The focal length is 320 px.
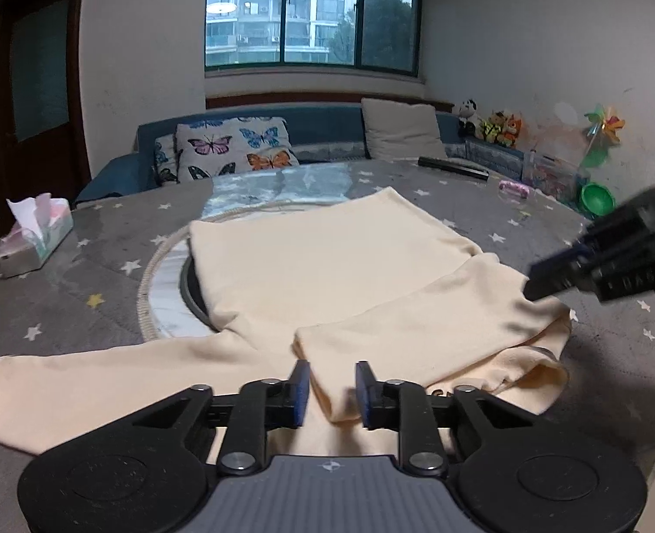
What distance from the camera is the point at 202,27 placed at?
1448 millimetres

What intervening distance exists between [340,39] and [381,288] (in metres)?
2.94

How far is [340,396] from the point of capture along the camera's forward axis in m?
0.16

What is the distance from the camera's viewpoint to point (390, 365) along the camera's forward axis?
18.2cm

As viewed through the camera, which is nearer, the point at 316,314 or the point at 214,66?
the point at 316,314

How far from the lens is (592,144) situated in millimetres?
1363

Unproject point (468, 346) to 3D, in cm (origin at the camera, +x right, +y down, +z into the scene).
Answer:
(9.3, 5.2, 19.4)

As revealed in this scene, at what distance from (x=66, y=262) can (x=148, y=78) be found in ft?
5.74

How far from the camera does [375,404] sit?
0.317ft

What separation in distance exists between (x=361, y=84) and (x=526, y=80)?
137.5 cm

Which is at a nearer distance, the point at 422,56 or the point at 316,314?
the point at 316,314

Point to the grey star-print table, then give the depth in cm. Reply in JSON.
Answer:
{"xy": [92, 254], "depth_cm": 32.2}

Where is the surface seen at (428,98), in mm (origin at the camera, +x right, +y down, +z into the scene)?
(966, -1658, 2745)

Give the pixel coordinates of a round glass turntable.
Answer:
(166, 288)

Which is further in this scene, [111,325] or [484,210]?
[484,210]

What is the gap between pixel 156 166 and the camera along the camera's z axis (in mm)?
1488

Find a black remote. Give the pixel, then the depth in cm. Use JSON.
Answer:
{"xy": [452, 167], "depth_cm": 65.5}

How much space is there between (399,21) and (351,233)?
3.21 metres

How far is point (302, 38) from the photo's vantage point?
226.3 cm

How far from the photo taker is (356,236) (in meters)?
0.35

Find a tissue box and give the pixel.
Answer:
[31, 236]
